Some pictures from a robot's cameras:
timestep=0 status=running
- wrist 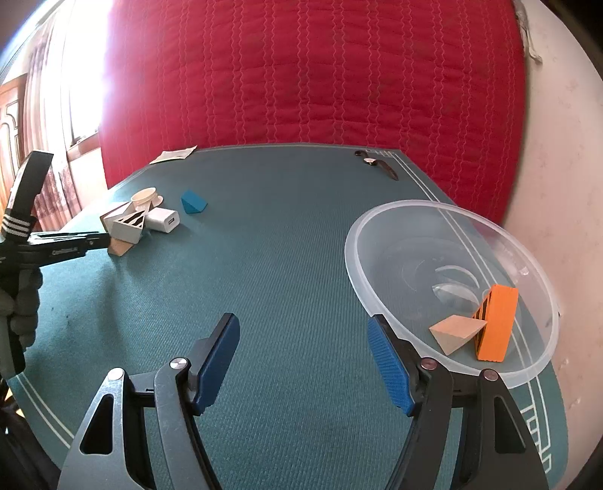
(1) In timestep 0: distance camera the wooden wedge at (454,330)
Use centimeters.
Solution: 13.7
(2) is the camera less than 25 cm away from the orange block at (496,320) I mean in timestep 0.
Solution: Yes
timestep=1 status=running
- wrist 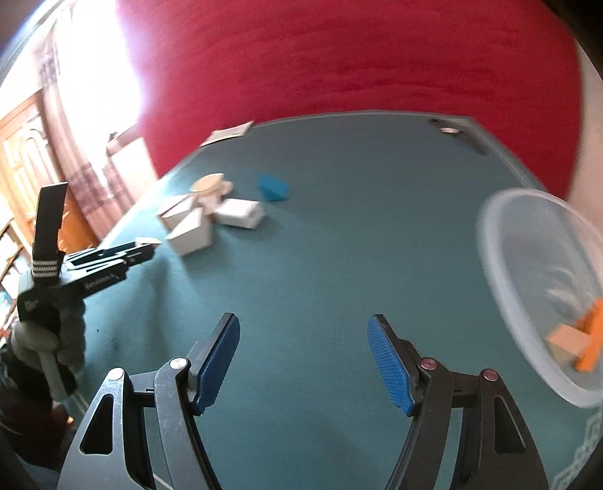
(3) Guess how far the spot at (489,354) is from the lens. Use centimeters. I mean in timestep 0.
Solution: 12.6
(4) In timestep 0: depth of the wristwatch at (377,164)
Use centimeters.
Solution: 46.2
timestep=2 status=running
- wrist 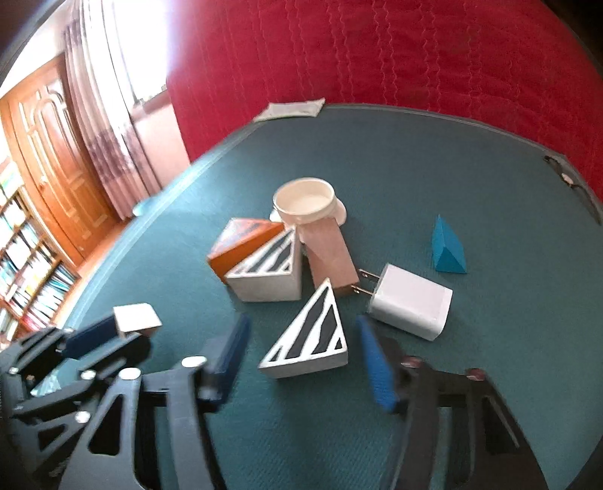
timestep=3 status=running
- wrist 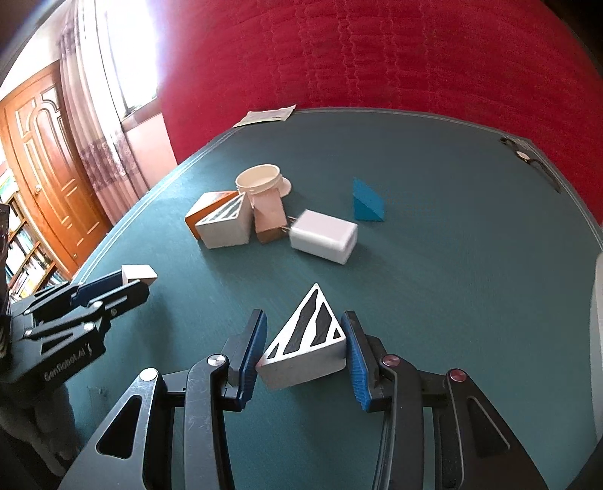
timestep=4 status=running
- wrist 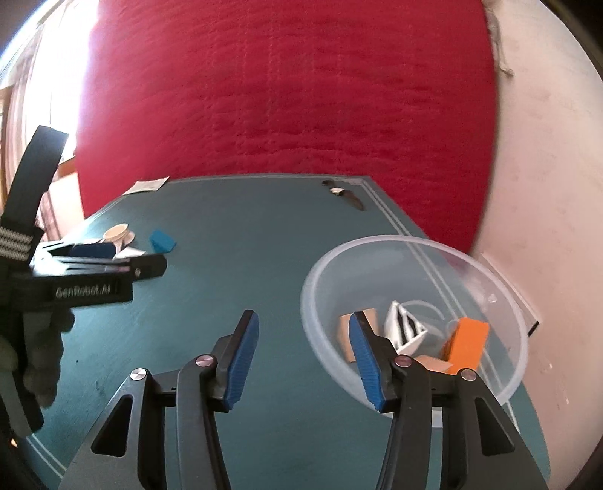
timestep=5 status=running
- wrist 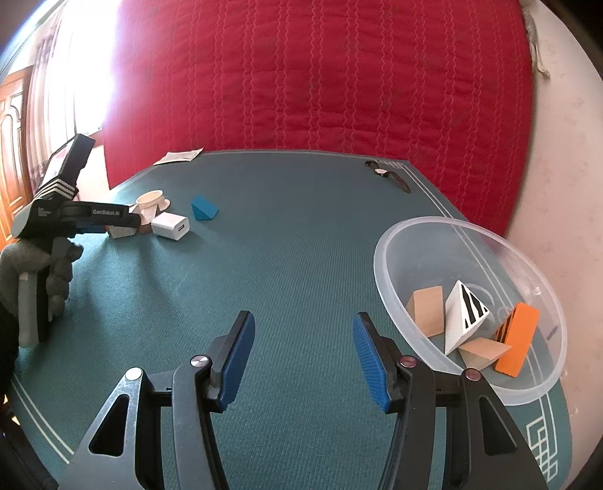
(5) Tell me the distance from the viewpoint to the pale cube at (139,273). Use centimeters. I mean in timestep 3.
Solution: 15.6
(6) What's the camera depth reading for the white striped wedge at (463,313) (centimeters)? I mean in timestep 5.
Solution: 13.8
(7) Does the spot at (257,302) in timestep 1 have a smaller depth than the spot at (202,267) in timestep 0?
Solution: Yes
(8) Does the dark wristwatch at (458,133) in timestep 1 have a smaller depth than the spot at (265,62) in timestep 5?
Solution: Yes
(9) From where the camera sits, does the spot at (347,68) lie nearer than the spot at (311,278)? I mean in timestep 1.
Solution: No
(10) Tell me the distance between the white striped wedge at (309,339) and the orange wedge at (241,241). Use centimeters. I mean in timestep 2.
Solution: 8.2
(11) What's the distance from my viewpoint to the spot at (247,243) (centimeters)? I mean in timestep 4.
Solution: 32.3
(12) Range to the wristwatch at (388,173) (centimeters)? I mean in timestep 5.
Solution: 45.6
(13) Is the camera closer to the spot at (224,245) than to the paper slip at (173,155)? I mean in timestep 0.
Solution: Yes
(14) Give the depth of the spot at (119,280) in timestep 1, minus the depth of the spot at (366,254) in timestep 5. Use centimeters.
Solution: -8.0
